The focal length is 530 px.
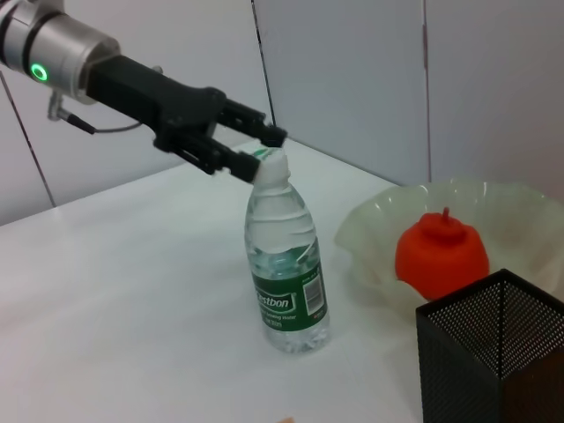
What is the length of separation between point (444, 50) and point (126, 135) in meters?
0.526

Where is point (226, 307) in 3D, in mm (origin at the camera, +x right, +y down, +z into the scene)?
(-63, 97, 540)

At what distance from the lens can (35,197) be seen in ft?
2.744

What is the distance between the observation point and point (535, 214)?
0.517m

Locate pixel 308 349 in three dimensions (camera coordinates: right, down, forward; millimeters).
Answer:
(18, 117, 458)

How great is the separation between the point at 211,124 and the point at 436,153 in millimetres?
325

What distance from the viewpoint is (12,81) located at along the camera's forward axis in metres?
0.765

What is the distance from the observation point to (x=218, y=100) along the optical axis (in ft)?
1.370

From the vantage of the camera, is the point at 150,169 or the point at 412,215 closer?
the point at 412,215

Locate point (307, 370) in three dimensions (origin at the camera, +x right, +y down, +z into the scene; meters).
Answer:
(0.017, 0.132, 0.446)

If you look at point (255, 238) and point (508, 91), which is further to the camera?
point (508, 91)

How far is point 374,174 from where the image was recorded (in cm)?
76.6

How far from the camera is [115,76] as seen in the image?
40.3 cm

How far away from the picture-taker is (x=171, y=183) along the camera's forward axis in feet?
2.809

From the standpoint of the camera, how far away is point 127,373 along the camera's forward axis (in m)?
0.478

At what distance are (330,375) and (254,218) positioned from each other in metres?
0.144

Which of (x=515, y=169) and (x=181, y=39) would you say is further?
(x=181, y=39)

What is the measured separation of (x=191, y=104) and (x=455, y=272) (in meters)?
0.268

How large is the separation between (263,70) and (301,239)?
1.937 feet

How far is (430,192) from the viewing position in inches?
22.99

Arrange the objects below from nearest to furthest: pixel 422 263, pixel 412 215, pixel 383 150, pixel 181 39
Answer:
pixel 422 263 < pixel 412 215 < pixel 383 150 < pixel 181 39

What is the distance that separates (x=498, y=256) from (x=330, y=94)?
0.363 meters

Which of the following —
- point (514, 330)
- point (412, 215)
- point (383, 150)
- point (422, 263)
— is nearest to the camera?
point (514, 330)
